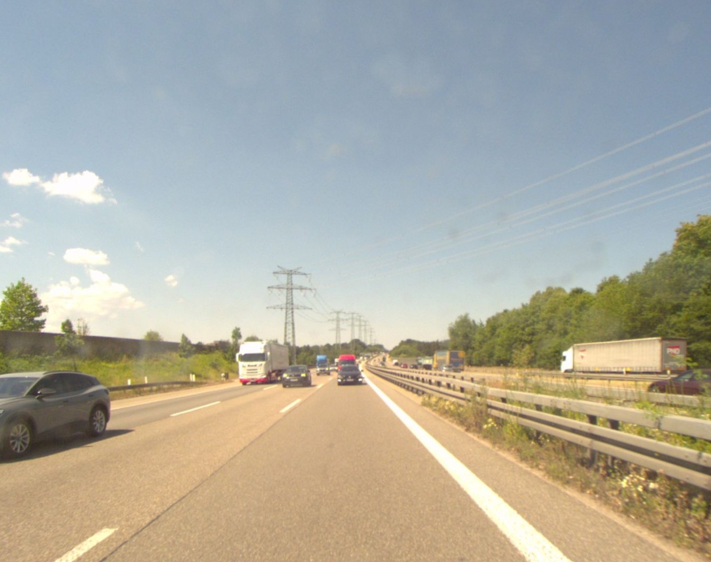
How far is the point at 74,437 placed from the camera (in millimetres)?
10242

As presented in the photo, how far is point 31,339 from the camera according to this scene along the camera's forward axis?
44.7 m

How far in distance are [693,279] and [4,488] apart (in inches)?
2499

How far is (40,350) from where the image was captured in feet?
148

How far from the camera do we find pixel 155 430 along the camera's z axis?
12865 millimetres

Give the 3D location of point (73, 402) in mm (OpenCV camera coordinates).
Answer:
(-6250, 2706, 10351)

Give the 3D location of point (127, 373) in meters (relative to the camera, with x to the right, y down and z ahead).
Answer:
(-25.28, 10.33, 52.55)

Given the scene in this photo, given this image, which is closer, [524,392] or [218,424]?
[524,392]

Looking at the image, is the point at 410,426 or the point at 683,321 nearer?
the point at 410,426

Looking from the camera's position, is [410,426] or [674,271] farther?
[674,271]

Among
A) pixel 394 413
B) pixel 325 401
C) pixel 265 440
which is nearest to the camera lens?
pixel 265 440

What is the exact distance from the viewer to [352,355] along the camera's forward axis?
2032 inches

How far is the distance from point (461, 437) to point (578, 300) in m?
74.2

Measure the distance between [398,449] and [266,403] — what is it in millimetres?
12817

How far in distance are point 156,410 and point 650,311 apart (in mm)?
55909

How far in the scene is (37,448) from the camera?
9.00 metres

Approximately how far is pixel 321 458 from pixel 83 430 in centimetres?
600

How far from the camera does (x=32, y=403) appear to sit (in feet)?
30.1

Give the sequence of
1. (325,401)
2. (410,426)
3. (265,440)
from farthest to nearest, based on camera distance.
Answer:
1. (325,401)
2. (410,426)
3. (265,440)

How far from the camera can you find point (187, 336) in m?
67.1

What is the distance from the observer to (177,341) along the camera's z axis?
239ft

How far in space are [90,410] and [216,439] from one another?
3.01 metres

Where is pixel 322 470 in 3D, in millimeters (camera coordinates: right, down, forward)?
(-541, 3009, 7309)
